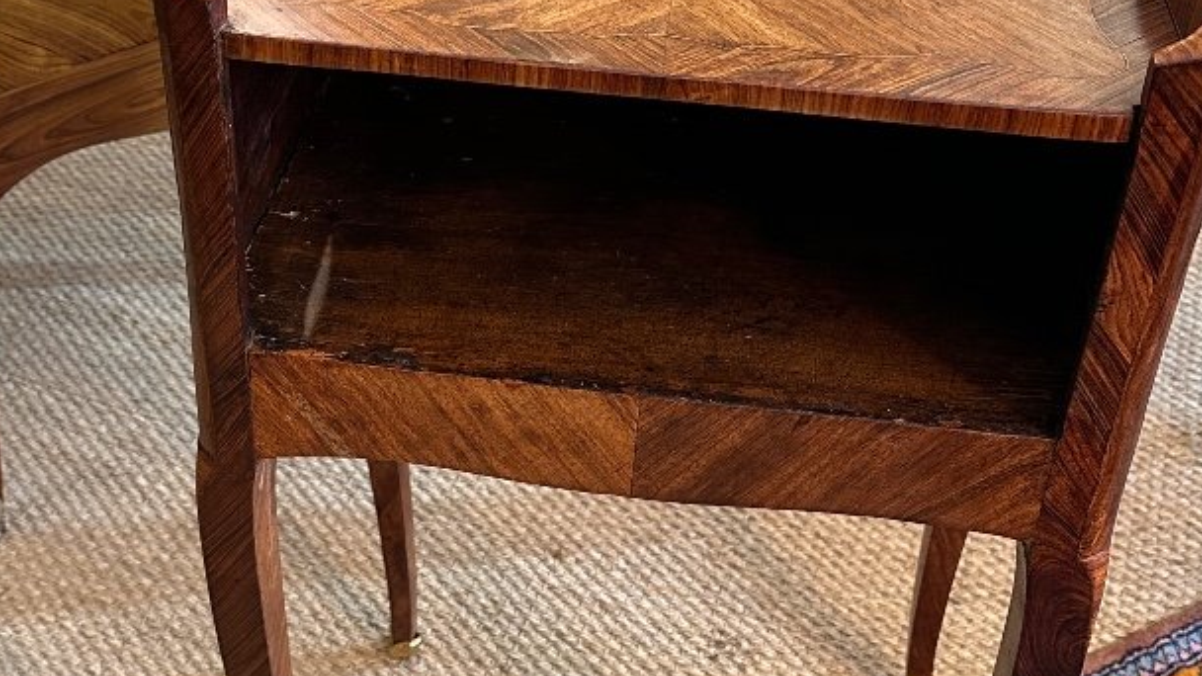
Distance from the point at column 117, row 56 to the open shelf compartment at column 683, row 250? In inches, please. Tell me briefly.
Just about 21.1 in.

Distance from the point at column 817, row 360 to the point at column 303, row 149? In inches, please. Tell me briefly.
Just about 12.3 in.

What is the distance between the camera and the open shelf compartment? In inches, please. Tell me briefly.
46.9 in.

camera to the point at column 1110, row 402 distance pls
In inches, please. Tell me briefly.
It's roughly 41.3 in from the lens.

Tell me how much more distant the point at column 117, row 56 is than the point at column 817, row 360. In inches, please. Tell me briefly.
Estimated 18.4 in.

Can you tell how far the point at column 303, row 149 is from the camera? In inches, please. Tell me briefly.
It's 49.7 in away.

